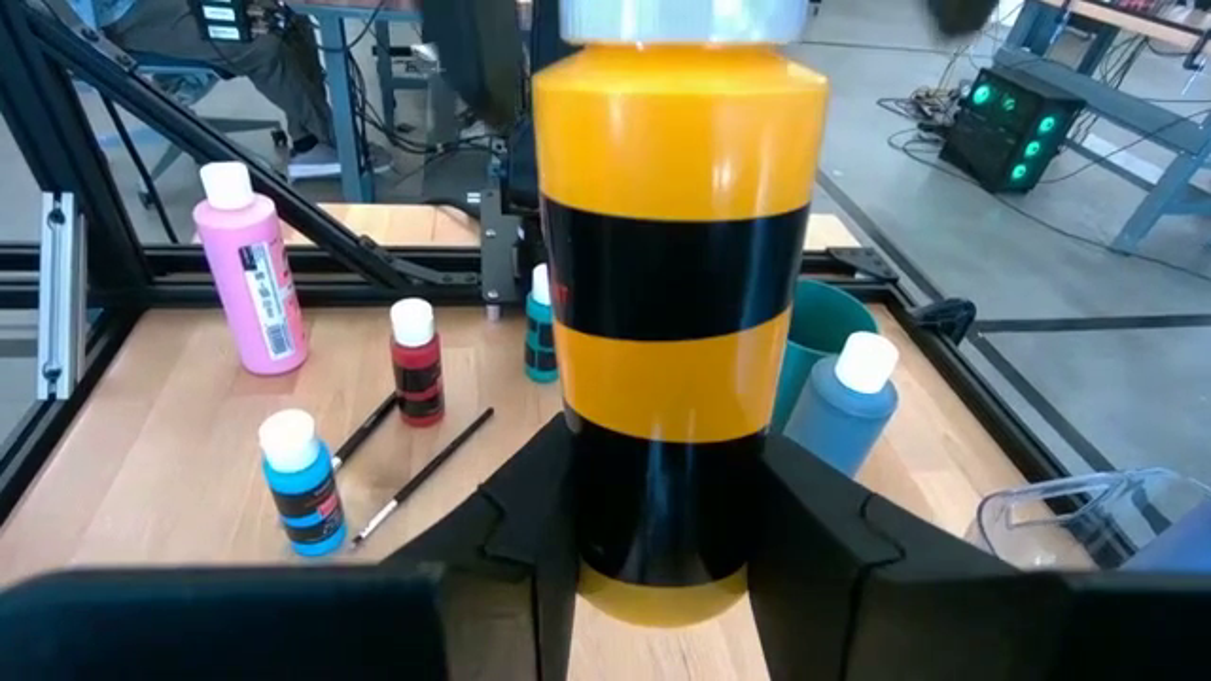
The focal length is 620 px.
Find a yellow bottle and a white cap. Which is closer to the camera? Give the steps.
Yellow bottle: pixel (678, 114), depth ≈ 6.2 cm
White cap: pixel (867, 358), depth ≈ 33.0 cm
Comparison: 6.2 < 33.0
Closer: yellow bottle
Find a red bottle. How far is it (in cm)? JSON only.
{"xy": [413, 333], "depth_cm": 41.0}
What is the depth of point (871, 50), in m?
4.961
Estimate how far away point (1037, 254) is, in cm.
262.3
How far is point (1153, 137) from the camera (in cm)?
264.5
